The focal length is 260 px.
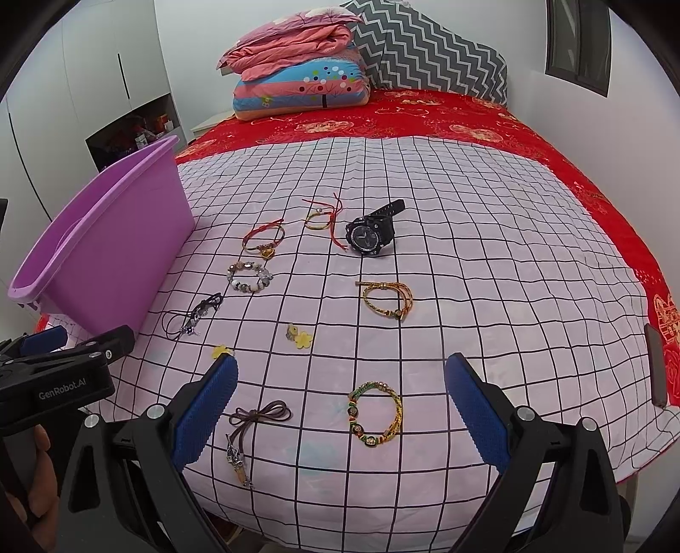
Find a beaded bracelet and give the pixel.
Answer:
(250, 277)

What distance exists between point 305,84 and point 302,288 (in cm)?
104.8

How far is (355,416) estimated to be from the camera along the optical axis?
0.753 feet

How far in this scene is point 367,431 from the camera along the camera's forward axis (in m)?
0.219

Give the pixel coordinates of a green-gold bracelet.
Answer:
[376, 415]

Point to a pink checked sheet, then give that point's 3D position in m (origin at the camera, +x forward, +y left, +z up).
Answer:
(488,272), at (0.328, -0.207, 0.025)

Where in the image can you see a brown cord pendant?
(252, 417)

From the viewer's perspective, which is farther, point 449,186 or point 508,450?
point 449,186

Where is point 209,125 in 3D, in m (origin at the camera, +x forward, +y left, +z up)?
(1.481, 0.985, 1.229)

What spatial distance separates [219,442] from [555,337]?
0.408 m

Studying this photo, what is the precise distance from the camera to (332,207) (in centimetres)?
44.4

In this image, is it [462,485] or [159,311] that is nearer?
[462,485]

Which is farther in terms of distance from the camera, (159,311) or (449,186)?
(449,186)

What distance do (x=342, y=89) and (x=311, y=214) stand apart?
875 mm

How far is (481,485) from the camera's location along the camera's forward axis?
0.169 metres

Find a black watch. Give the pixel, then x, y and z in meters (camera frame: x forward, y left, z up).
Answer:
(368, 233), at (0.349, -0.037, 0.077)

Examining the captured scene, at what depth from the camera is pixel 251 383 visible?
0.836 feet

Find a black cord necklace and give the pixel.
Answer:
(194, 317)

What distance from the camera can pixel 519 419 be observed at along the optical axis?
2.35 inches

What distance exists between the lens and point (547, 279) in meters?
0.306

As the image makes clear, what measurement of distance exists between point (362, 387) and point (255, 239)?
0.958 ft

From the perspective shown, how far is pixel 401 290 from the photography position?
1.025ft

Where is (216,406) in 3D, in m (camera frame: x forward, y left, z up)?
(0.087, 0.049, -0.046)
